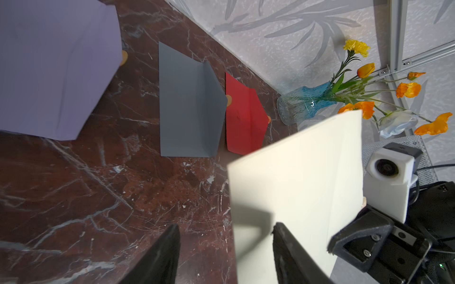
What direction, left or right, puts the gripper in line with the envelope @ (295, 184)?
Answer:
Right
If the hand keeps moving straight where it points, how far until the fingertips are level with the envelope @ (295, 184) in cm?
Answer:
Roughly 2.0 cm
End effector frame, image vertical: up or down toward the envelope @ (295, 184)?
Answer:
Up
